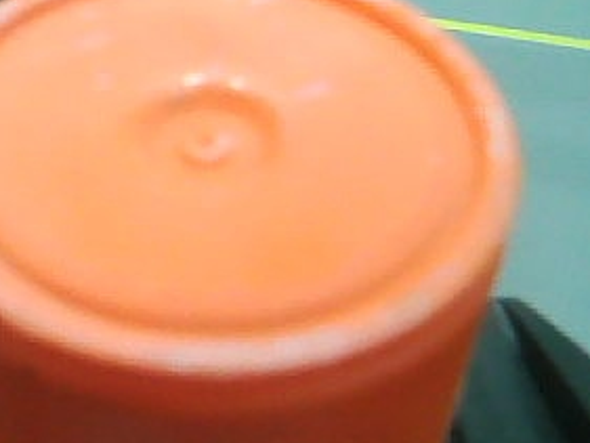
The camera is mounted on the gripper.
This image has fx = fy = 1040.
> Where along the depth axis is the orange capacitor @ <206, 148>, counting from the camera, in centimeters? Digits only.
8.0
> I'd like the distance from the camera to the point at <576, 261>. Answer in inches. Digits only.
89.7
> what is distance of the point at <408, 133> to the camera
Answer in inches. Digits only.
3.3
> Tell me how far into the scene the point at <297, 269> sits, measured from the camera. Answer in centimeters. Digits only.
7.4
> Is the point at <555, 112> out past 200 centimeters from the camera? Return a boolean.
true
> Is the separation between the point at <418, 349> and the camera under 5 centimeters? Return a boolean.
false
